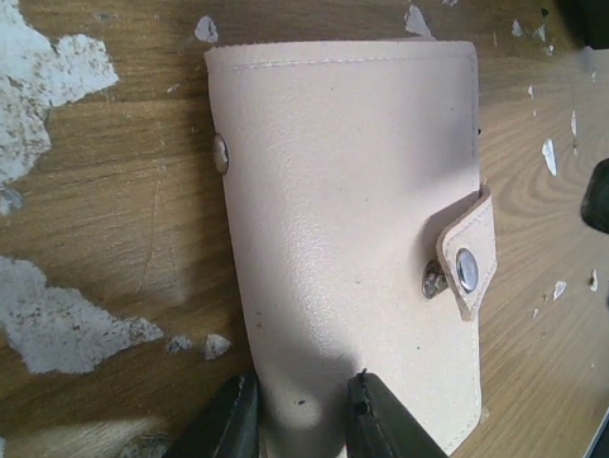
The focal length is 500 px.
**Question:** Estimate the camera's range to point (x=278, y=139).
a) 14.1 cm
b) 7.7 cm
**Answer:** b) 7.7 cm

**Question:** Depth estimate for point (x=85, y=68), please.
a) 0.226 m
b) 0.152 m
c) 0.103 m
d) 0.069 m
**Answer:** d) 0.069 m

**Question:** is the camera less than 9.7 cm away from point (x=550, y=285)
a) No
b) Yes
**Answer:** a) No

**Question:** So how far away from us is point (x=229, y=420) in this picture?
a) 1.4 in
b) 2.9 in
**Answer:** b) 2.9 in

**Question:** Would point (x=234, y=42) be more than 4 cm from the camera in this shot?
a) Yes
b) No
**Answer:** a) Yes

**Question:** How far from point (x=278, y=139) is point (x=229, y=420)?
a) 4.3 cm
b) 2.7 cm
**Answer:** a) 4.3 cm

